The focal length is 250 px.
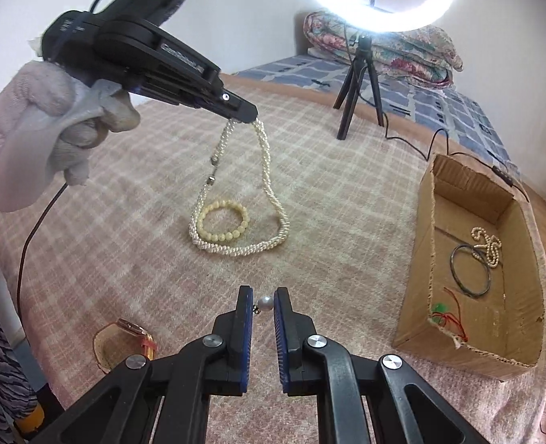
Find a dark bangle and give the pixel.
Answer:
(470, 270)

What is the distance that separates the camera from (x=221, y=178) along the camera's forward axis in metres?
0.323

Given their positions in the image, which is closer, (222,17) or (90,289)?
(90,289)

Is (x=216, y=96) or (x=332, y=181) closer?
(x=216, y=96)

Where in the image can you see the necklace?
(269, 189)

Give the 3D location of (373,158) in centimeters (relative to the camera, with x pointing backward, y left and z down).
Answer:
(-37.1, -16.4, -10.4)

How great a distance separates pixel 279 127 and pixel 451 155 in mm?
371

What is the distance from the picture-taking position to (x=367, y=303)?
0.211 m

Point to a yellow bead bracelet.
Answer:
[223, 222]

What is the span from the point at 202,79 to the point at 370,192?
0.829 feet

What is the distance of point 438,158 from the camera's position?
283mm

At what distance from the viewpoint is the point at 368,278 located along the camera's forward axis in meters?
0.228

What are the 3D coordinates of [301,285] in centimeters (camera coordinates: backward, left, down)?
(-22.4, -2.7, 5.8)

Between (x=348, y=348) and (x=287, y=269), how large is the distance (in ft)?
0.311

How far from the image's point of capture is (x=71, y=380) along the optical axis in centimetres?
13.9

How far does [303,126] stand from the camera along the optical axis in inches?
16.91

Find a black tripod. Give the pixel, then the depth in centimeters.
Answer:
[358, 89], 37.8 centimeters

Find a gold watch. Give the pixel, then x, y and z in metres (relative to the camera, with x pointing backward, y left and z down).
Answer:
(128, 341), at (-0.179, 0.130, 0.108)

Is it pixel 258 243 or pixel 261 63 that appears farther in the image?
pixel 261 63

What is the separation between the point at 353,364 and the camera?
63 mm

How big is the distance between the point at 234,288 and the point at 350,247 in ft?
0.414

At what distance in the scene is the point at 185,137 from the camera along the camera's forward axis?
1.303 feet

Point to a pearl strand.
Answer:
(487, 248)
